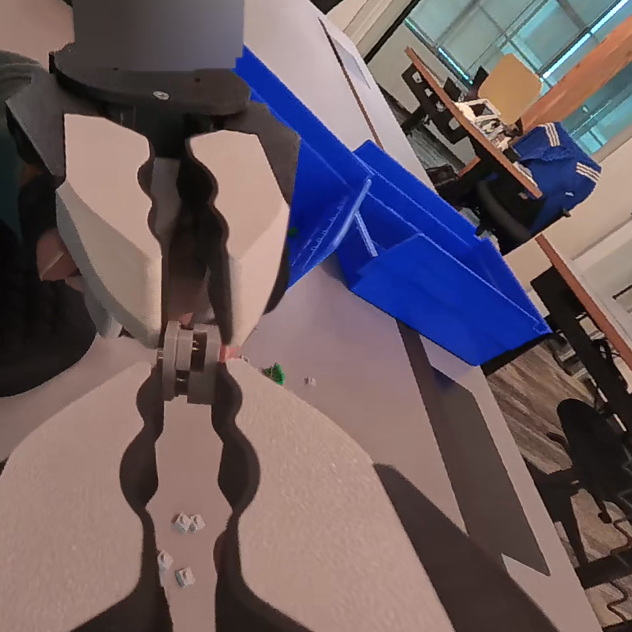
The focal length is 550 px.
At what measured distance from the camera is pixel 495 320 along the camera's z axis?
777mm

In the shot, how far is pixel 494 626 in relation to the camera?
69mm

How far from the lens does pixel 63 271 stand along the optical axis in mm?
170

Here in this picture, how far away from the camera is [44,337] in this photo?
0.28 meters

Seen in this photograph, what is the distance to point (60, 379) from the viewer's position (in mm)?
284

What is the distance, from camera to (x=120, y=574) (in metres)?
0.07

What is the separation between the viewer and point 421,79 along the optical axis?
4.11m

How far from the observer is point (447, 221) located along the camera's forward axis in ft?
3.01

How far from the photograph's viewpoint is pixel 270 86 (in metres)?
0.66
